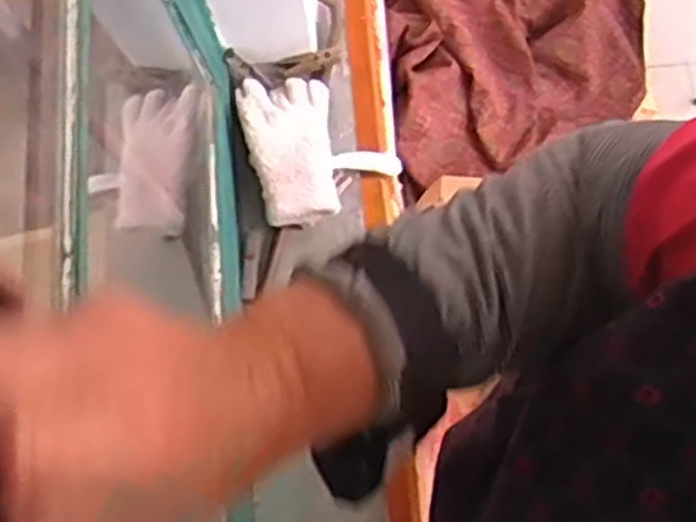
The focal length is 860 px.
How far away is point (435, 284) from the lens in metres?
0.380

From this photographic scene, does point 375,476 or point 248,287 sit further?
point 248,287

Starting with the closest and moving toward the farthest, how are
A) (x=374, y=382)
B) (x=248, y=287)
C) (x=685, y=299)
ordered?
1. (x=685, y=299)
2. (x=374, y=382)
3. (x=248, y=287)

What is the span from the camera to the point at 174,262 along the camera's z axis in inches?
36.87

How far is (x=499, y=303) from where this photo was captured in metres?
0.388

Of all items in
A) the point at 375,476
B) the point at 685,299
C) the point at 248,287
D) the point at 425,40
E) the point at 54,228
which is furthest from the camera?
the point at 425,40

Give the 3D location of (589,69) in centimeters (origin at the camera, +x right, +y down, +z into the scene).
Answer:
(45.7, -36.3, 157.7)

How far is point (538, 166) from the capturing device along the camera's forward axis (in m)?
0.413

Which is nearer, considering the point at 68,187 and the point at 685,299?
the point at 685,299

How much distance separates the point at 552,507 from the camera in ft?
1.156

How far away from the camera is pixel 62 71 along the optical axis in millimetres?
459

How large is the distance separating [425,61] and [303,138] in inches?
27.49

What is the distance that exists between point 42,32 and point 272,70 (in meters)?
0.487

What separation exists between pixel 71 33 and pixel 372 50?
0.692m

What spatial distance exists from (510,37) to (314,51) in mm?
757

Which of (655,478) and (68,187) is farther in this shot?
(68,187)

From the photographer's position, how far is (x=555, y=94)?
1575 mm

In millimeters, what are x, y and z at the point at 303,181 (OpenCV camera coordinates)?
(-43, -80, 866)

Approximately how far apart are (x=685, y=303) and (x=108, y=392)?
194 millimetres

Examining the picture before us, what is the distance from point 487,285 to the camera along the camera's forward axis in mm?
385

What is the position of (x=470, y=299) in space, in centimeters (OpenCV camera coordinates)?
(5.4, 1.7, 38.0)

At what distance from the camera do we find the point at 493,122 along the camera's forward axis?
156.8 cm

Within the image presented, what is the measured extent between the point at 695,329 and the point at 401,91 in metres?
1.255
